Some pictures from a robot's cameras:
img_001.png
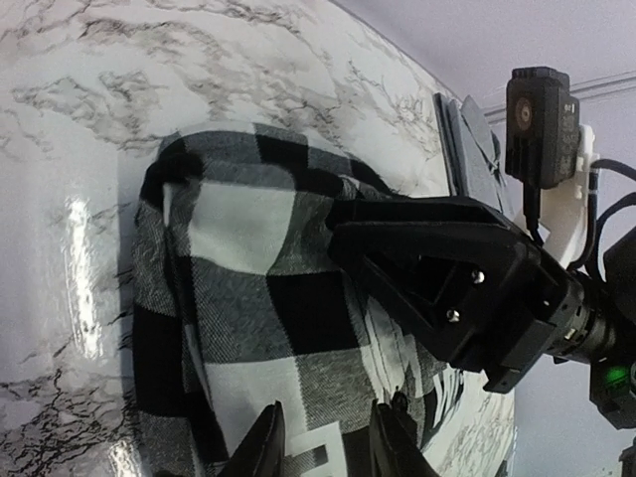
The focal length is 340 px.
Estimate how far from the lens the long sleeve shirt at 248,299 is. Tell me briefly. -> About 0.124 m.
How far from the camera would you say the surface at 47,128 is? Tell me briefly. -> It's about 0.099 m away.
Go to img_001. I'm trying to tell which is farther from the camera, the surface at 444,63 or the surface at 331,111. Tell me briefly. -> The surface at 444,63.
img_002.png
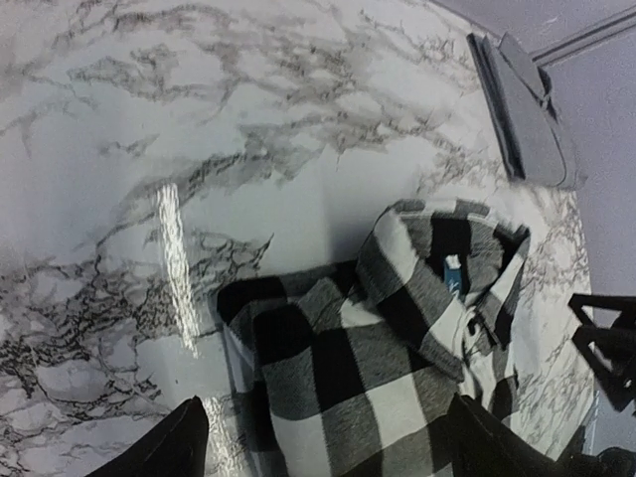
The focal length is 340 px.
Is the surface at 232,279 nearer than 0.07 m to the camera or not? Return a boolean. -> False
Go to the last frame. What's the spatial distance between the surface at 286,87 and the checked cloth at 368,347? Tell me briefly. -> Approximately 0.176 m.
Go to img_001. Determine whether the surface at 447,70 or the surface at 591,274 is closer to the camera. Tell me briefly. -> It looks like the surface at 591,274 is nearer.
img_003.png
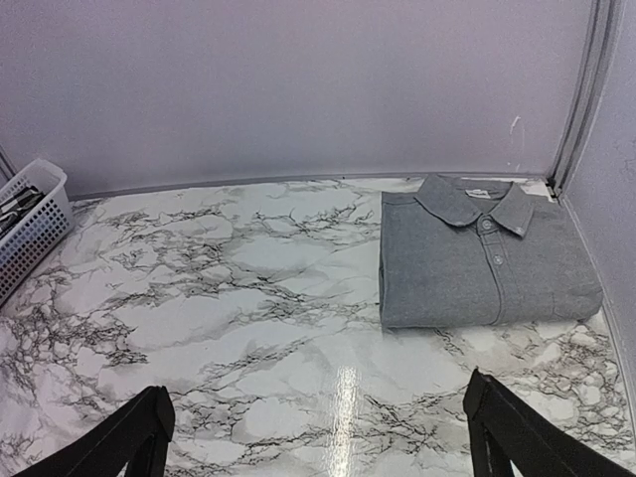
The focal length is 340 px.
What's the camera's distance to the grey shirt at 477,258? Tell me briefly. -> I'd say 0.354 m.
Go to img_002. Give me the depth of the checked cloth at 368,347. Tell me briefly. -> The camera is 0.173 m from the checked cloth at 368,347.
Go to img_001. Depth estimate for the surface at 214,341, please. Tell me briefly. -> I'd estimate 0.106 m.
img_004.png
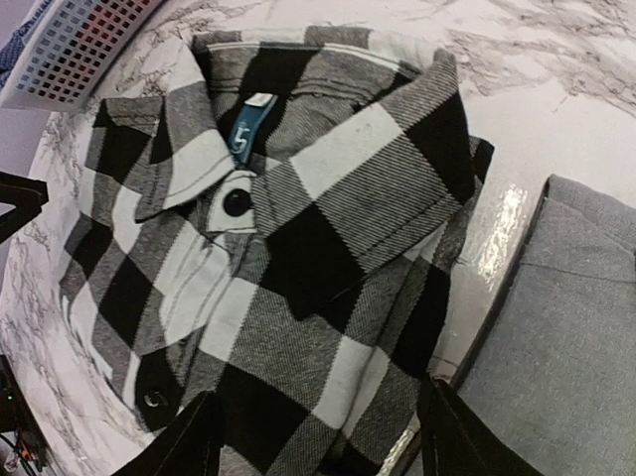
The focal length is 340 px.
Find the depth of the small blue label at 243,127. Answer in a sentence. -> The camera is 0.149 m from the small blue label at 243,127.
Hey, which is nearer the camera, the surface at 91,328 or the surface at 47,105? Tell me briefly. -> The closer one is the surface at 91,328.
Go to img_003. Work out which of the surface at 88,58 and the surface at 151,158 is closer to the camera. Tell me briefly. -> That would be the surface at 88,58.
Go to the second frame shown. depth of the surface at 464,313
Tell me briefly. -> About 0.208 m from the camera.
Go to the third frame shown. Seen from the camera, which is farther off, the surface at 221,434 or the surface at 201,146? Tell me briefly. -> The surface at 201,146 is more distant.
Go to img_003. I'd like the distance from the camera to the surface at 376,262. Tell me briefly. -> It's about 0.418 m away.
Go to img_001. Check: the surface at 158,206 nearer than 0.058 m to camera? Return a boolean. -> False
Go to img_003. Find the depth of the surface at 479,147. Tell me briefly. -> Close to 0.489 m.
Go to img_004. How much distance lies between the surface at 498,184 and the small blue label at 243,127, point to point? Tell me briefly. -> Straight line: 0.117 m.
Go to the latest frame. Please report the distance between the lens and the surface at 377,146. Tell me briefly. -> It's 0.105 m away.
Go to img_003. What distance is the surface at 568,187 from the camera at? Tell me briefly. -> Its depth is about 0.476 m.
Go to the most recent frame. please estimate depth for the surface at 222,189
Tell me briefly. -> Its depth is about 0.145 m.
